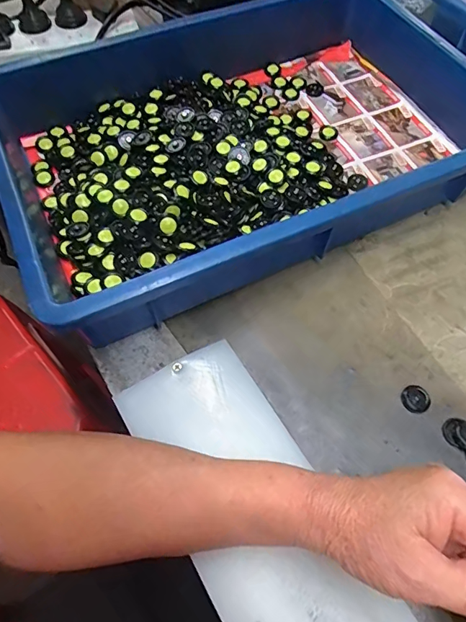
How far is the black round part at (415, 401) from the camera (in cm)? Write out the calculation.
Endpoints: (400, 399), (430, 399)
Actual span ≈ 2.2 cm
Span in pixels = 430 - 400 = 30 px
Focal length ≈ 440 px
Distance = focal length * actual span / span in pixels = 440 * 2.2 / 30 = 32.3 cm
